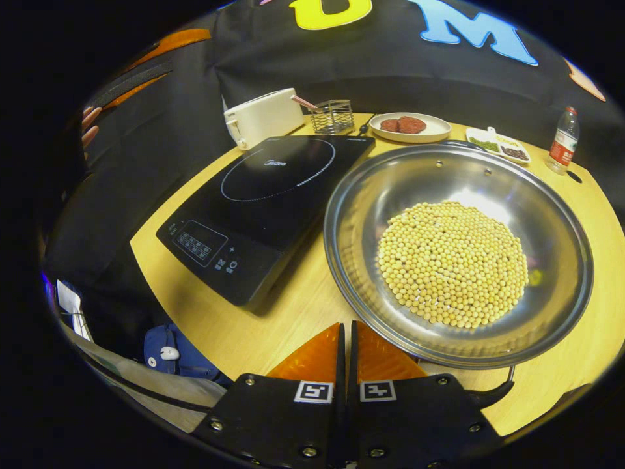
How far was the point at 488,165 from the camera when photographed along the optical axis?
7.54 inches

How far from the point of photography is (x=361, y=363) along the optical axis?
86 millimetres

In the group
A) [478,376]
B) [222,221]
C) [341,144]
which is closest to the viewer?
[478,376]

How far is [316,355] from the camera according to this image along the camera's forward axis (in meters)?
0.097

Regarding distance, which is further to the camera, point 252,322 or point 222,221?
point 222,221

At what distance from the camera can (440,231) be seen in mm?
206

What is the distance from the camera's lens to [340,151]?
318 mm

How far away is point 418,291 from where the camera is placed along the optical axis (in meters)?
0.169

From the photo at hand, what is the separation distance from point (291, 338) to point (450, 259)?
185mm

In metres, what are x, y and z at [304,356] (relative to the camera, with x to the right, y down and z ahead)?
(-0.007, 0.075, 0.097)

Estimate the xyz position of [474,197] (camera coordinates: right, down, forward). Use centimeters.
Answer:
(21.5, -6.0, 21.6)

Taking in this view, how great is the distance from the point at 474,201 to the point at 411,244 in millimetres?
126

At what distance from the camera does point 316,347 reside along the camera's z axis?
10.7 cm

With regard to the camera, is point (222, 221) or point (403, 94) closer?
point (222, 221)

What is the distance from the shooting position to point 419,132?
404 mm

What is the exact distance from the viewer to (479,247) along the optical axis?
0.576ft

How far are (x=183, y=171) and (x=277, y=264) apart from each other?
42.78 inches

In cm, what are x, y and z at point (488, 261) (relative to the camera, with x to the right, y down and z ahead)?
(18.3, 3.2, 16.1)

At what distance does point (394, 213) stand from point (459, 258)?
0.098 metres

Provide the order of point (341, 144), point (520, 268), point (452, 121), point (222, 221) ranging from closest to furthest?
point (520, 268) < point (222, 221) < point (341, 144) < point (452, 121)

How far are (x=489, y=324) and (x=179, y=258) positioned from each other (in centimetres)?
35.3

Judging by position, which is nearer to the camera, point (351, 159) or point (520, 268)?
point (520, 268)

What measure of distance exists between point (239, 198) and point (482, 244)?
318mm
